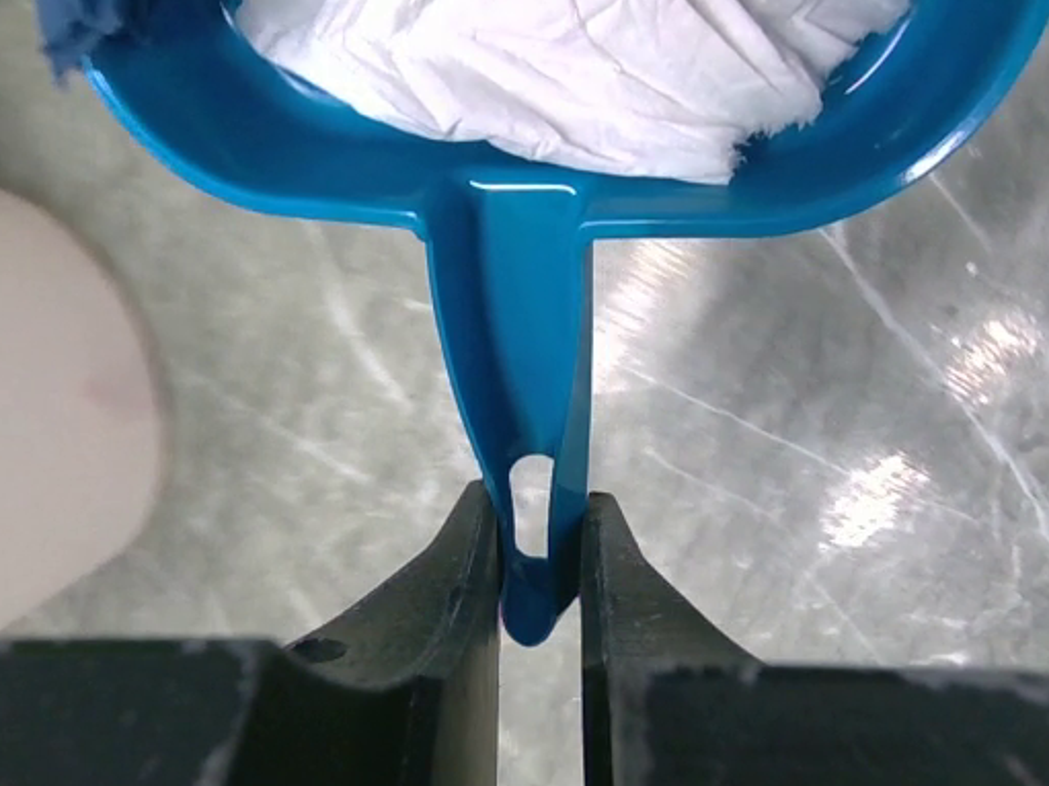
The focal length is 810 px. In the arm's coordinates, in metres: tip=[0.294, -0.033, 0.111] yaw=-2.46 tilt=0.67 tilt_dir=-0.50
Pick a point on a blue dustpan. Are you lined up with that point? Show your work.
Blue dustpan: pixel (549, 165)
Where the gripper would land if lowered straight down: (668, 389)
Gap right in the picture ≈ 0.009 m (as if seen from straight overhead; perspective puts the point's pixel left of the landing spot)
Gap up in the picture ≈ 0.061 m
Picture right, in the arm's axes = (cos(yaw), sin(yaw)) = (cos(-2.46), sin(-2.46)) = (-0.777, -0.630)
Picture up, in the arm's axes = (-sin(yaw), cos(yaw)) = (0.630, -0.777)
Move = gap right · picture right + gap up · picture up = 0.009 · (-0.777, -0.630) + 0.061 · (0.630, -0.777) = (0.031, -0.053) m
Target = tip + move = (0.294, -0.033) + (0.031, -0.053) = (0.325, -0.086) m
Length of the move = √(0.031² + (-0.053)²) = 0.061 m
Lined up (within 0.02 m)? 0.061 ≥ 0.02, so no
